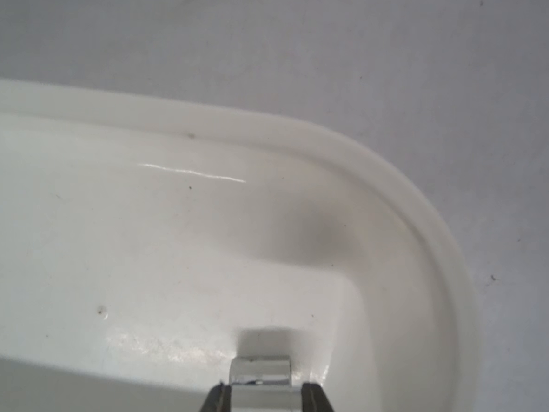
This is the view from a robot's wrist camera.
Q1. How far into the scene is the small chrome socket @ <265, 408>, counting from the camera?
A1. 3.0 inches

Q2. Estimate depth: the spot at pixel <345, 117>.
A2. 4.7 inches

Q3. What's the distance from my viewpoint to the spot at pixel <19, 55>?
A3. 4.9 inches

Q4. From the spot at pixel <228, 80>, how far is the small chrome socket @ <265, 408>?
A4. 4.1 inches

